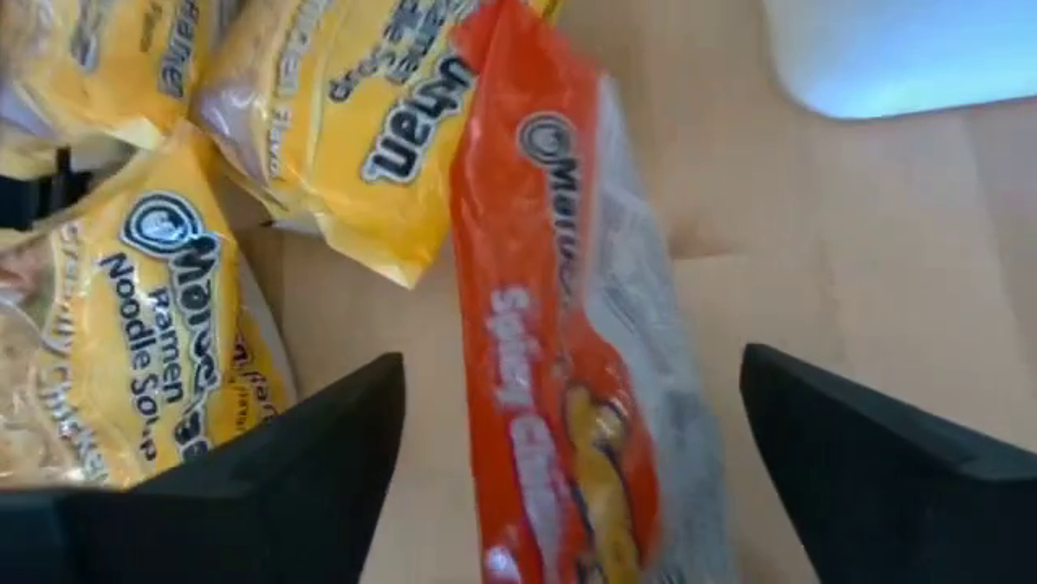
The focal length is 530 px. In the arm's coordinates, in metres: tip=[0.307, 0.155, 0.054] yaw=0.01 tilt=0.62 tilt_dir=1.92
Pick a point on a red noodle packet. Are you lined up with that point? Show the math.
Red noodle packet: pixel (558, 339)
Going straight down, the gripper lands at: (568, 382)
Offset right in the image: about 0.003 m
Offset up in the image: about 0.005 m
Image right, in the arm's axes = (cos(yaw), sin(yaw)) = (cos(0.01), sin(0.01)) = (1.000, 0.010)
Image up, in the arm's axes = (-sin(yaw), cos(yaw)) = (-0.010, 1.000)
Move = offset right * image right + offset up * image up = 0.003 * (1.000, 0.010) + 0.005 * (-0.010, 1.000) = (0.003, 0.005) m
Target = tip + move = (0.307, 0.155) + (0.003, 0.005) = (0.310, 0.160) m
Length of the move = sqrt(0.003^2 + 0.005^2) = 0.006 m
Lined up (within 0.02 m)? 0.006 < 0.02, so yes
